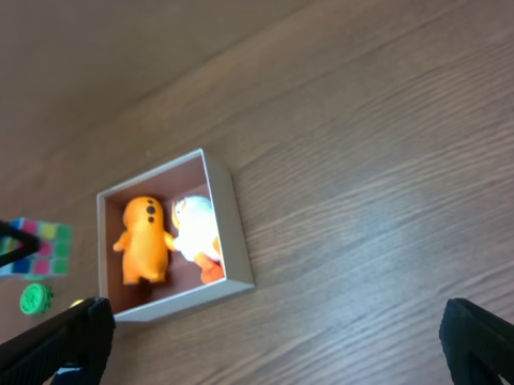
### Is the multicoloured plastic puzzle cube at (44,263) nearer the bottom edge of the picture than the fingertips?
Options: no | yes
no

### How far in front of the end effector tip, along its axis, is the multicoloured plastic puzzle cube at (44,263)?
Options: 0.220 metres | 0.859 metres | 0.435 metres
0.220 metres

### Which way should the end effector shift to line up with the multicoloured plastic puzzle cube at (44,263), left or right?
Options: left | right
left

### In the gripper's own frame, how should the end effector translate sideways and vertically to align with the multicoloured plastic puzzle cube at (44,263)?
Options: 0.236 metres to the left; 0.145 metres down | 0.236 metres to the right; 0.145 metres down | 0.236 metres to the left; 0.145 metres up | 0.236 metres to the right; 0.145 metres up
0.236 metres to the left; 0.145 metres down

